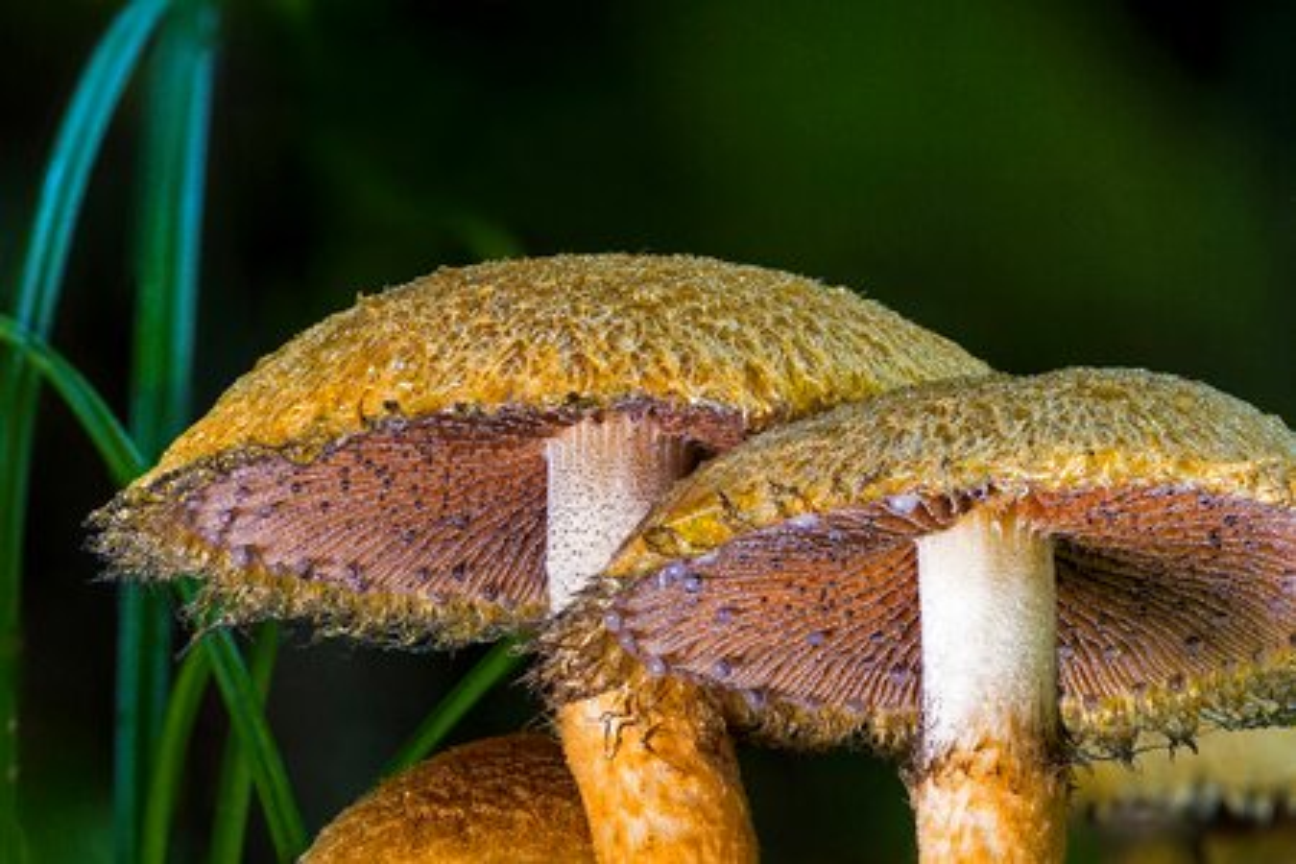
est. distance the white stem @ (986, 632) to the mushroom cap @ (465, 430) (cm): 4.2
the spot at pixel (79, 254) depth (cm): 29.1
the mushroom cap @ (465, 430) camera distance (cm): 19.9
